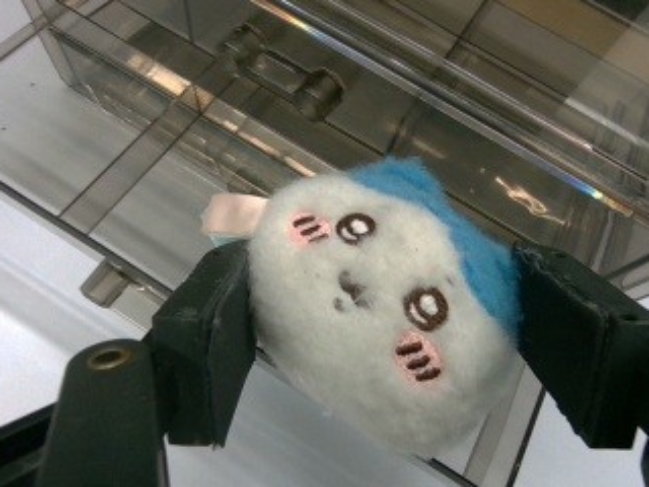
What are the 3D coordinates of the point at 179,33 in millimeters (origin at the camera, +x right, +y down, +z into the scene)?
(-46, -66, 141)

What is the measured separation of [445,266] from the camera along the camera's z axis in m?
0.070

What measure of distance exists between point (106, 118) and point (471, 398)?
20.5 cm

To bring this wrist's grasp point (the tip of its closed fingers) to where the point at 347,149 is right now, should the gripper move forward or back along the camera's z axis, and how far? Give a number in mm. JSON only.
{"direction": "forward", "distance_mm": 28}

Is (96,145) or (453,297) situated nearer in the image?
(453,297)

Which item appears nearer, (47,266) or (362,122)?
(362,122)

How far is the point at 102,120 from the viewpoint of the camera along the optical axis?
207 mm

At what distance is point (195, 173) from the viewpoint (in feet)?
0.664

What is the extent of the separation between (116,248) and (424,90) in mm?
139

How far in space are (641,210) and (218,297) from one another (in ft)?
0.311

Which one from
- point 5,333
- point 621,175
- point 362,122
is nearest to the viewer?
point 621,175

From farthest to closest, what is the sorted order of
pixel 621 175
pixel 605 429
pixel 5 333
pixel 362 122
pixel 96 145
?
pixel 96 145, pixel 5 333, pixel 362 122, pixel 621 175, pixel 605 429

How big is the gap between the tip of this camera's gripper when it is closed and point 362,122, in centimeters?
4.3

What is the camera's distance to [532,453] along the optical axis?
17.2 centimetres

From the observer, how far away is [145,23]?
149mm

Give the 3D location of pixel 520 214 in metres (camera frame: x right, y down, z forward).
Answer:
(0.055, -0.008, 0.120)

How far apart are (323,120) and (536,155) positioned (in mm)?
56

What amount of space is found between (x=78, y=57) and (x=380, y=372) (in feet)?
0.624

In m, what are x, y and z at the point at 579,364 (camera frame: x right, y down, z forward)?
(0.039, 0.019, 0.066)

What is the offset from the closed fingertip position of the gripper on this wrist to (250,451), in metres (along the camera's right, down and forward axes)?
(-0.040, 0.068, 0.047)

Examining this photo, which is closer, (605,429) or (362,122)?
(605,429)

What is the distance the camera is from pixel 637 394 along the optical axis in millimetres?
63

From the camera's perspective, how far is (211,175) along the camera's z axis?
0.203 meters

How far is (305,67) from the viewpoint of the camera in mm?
120

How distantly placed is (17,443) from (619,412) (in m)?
0.084

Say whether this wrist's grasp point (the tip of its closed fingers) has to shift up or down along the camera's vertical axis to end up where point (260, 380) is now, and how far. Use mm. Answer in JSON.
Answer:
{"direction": "down", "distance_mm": 46}

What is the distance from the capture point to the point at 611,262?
0.115m
